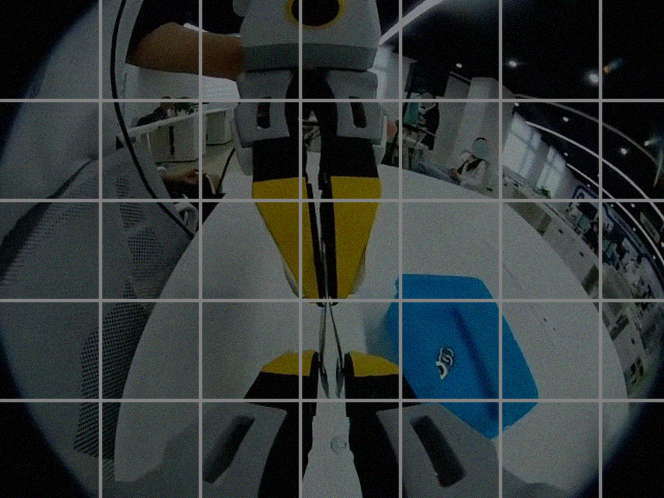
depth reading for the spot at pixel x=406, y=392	6.6 cm
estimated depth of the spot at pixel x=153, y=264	21.2 cm
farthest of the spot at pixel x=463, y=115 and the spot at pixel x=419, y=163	the spot at pixel x=463, y=115
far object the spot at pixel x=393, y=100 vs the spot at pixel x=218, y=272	the spot at pixel x=393, y=100
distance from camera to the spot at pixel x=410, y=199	51.6 cm
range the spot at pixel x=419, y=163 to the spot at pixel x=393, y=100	246.6 cm
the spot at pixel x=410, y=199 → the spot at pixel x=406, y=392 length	51.5 cm
